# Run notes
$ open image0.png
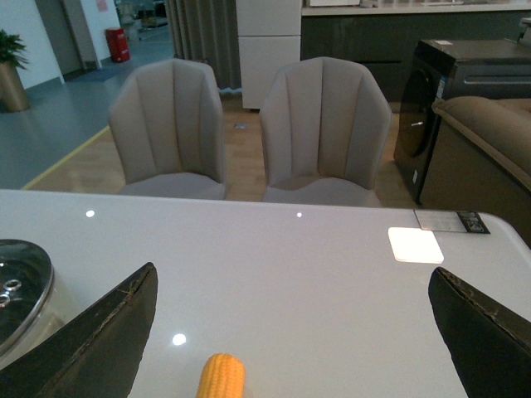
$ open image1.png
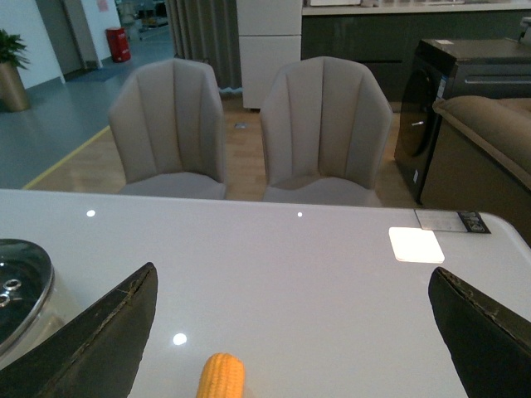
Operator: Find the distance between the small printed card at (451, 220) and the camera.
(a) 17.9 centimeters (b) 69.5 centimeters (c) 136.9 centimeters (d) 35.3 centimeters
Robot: (b)
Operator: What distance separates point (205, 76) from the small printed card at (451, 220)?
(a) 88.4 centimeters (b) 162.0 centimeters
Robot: (a)
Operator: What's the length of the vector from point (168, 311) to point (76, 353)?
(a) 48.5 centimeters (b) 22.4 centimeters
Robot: (a)
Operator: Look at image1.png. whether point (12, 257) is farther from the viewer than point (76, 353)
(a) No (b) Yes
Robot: (b)
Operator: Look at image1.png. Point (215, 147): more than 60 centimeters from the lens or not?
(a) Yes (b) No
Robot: (a)
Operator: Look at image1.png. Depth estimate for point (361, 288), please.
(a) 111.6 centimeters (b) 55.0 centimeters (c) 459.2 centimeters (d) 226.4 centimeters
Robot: (b)
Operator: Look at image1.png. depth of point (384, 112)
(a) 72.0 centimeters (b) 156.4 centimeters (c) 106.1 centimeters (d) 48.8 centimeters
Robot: (c)
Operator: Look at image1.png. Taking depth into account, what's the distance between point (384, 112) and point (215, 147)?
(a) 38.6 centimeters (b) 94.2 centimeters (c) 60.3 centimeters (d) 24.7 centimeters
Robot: (c)
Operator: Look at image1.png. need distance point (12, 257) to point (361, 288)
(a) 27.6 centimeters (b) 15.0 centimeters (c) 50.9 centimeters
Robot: (c)
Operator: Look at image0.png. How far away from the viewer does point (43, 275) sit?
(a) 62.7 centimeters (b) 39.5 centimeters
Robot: (b)
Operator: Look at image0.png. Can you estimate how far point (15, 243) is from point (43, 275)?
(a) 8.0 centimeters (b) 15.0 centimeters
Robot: (a)
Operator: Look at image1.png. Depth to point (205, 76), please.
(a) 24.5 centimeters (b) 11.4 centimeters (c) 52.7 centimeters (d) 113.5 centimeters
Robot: (d)
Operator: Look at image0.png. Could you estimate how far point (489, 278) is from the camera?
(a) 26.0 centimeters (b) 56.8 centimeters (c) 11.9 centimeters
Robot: (b)
